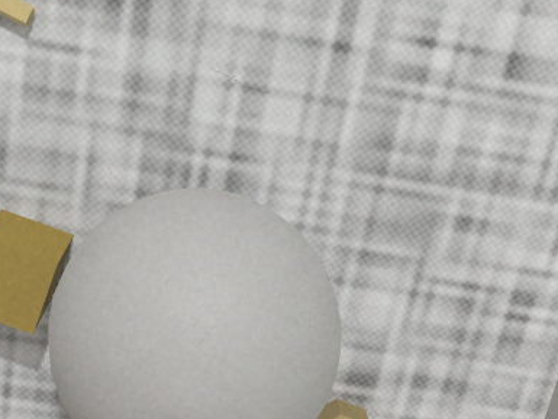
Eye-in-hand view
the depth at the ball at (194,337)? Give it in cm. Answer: 14.0 cm
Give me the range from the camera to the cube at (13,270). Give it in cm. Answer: 17.9 cm
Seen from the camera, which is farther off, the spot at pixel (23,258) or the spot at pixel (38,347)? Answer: the spot at pixel (38,347)
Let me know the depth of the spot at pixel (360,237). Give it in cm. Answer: 20.4 cm
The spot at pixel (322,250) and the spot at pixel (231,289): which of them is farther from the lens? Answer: the spot at pixel (322,250)
